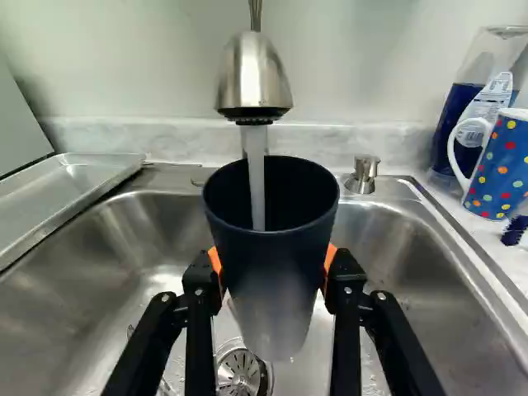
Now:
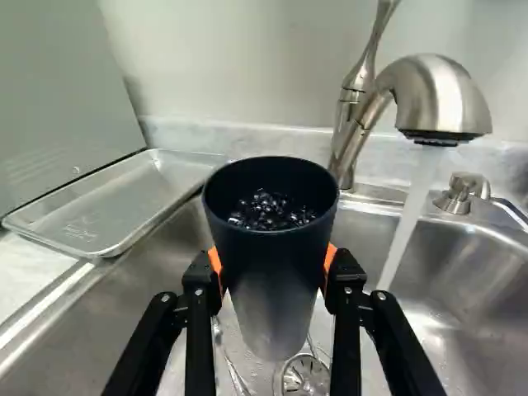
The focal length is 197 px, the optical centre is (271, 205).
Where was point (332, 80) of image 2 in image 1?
hidden
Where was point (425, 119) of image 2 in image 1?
[230, 97]
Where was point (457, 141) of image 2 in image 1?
[269, 117]
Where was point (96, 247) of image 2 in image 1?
out of view
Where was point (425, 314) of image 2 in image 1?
hidden
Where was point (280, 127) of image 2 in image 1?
[197, 121]
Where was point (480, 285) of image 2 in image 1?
[388, 257]
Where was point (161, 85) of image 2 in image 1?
[61, 82]
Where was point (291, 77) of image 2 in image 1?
[199, 68]
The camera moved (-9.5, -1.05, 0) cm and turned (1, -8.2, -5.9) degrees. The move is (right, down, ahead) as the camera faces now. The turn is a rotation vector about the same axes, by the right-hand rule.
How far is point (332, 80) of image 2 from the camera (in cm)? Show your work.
Match in image 1: hidden, so can't triangulate
Estimated depth ≈ 37.5 cm
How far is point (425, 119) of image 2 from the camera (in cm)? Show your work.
Match in image 1: (230, 97)
Lens distortion: small
Corrected for the turn = (230, 97) rotated by (-1, 8.2, 5.9) degrees = (270, 101)
Parallax in x = 270 - 425 = -155 px
Pixels from centre = 270 - 271 = -1 px
Depth = (focal length · move right - pixels from centre · move ahead) / parallax = (197 · (-9.5) - (-1) · 0) / (-155) = (-1871.5 - 0) / (-155) = -1871.5 / (-155) = 12.1 cm
